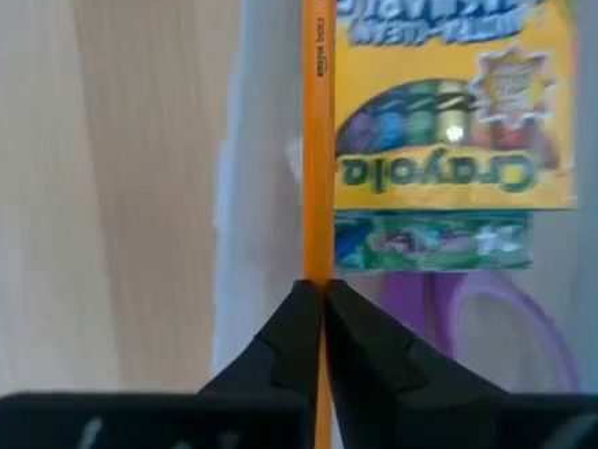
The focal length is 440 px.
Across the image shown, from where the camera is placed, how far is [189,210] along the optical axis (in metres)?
0.166

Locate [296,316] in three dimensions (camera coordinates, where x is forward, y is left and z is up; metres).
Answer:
(0.086, 0.001, -0.018)

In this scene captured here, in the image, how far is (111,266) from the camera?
0.168m

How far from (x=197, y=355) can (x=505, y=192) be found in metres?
0.121

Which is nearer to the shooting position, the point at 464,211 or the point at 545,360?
the point at 464,211

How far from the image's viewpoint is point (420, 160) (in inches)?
4.80

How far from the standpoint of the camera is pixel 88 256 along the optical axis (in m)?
0.167

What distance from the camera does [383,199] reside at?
0.123 m

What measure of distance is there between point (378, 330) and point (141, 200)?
0.117 meters

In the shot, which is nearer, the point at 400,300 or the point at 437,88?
the point at 437,88

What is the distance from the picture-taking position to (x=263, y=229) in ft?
0.545

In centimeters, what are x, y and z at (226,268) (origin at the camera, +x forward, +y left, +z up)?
(16.7, 2.8, -1.7)

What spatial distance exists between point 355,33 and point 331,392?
9.2cm

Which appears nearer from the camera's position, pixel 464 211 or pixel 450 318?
pixel 464 211

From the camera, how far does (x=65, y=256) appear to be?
0.550ft

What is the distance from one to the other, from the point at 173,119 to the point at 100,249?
5.8 centimetres

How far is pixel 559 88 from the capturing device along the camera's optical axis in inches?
4.75

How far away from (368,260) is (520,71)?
0.214 ft

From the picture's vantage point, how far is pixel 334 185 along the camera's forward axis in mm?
117

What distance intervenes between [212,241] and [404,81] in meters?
0.088

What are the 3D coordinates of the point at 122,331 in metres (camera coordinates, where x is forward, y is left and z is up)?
(0.169, 0.070, -0.042)
